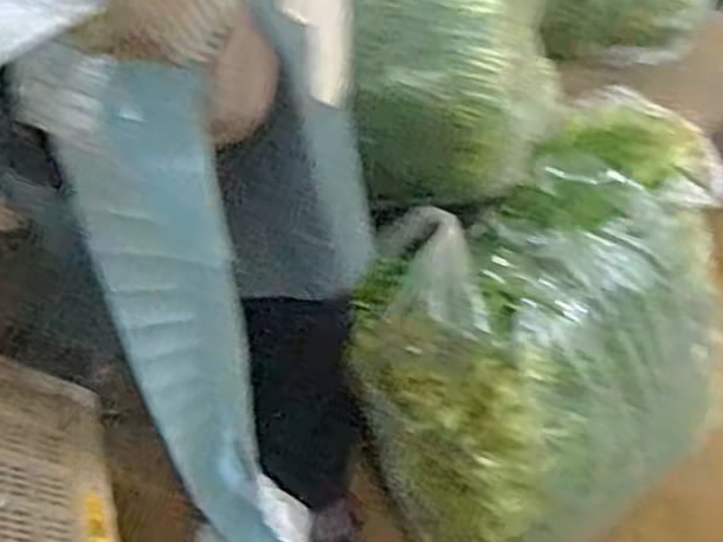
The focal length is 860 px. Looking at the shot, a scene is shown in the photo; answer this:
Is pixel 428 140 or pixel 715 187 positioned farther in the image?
pixel 715 187

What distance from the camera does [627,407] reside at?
1077 mm

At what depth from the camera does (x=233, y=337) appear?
0.812m

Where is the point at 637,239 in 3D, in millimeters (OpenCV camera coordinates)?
(342, -38, 1075)

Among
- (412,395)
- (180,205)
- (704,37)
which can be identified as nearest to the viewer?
(180,205)

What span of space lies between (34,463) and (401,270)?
0.468 meters

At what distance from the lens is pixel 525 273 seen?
1.061 metres

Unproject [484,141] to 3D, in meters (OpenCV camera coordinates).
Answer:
(0.147, -0.154, 1.038)

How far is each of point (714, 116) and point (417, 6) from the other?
75.9 centimetres

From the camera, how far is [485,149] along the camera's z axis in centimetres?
104.6

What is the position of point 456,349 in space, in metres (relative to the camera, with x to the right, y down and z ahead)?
(0.112, 0.094, 1.014)

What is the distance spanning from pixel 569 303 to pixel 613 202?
143 millimetres

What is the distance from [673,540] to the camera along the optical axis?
123.7cm

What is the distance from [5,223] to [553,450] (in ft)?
2.172

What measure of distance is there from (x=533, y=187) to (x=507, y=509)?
1.321 ft

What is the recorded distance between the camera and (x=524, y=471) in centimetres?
101.0

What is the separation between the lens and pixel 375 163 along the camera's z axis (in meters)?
1.039

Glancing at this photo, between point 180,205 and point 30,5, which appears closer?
point 30,5

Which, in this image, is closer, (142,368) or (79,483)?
(142,368)

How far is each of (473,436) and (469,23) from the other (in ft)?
1.571

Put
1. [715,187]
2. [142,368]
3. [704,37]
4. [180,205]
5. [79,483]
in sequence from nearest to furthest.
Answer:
1. [180,205]
2. [142,368]
3. [79,483]
4. [715,187]
5. [704,37]

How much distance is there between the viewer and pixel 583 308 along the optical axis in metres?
1.050

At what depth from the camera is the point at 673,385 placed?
1.124 m
